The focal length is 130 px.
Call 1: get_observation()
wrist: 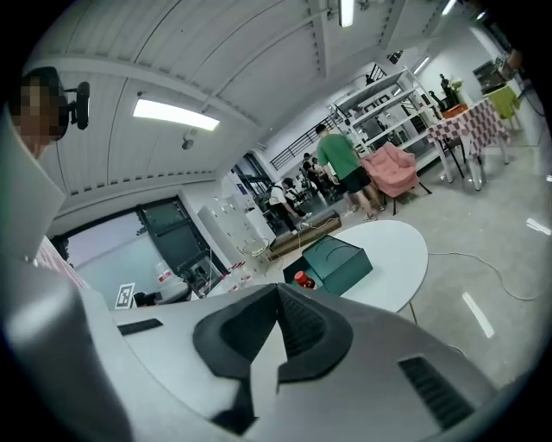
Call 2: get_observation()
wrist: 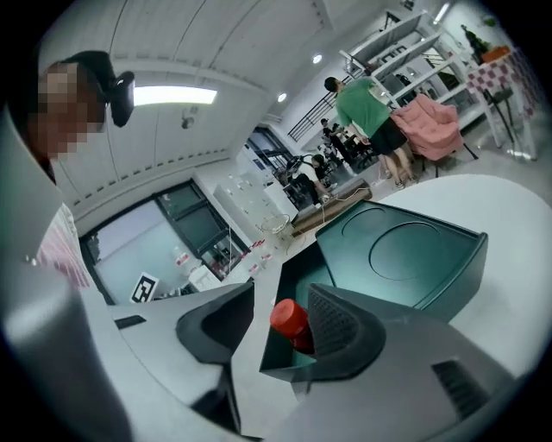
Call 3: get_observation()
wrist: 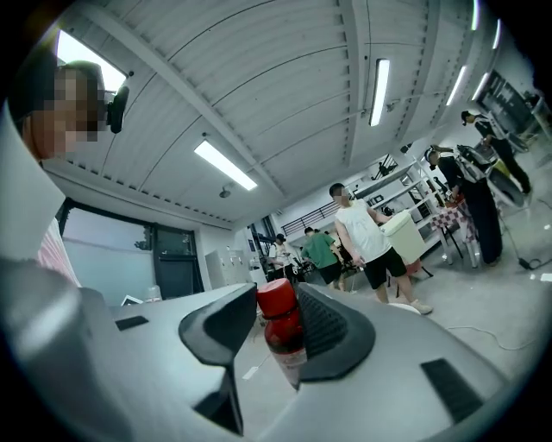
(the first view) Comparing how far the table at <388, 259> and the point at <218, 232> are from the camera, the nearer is the table at <388, 259>.
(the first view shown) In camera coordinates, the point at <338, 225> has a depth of 2.37 m.
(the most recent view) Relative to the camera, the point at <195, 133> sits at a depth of 1.39 m.
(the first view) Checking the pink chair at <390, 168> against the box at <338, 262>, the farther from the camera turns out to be the pink chair.
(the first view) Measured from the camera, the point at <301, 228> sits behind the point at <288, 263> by 0.71 m.
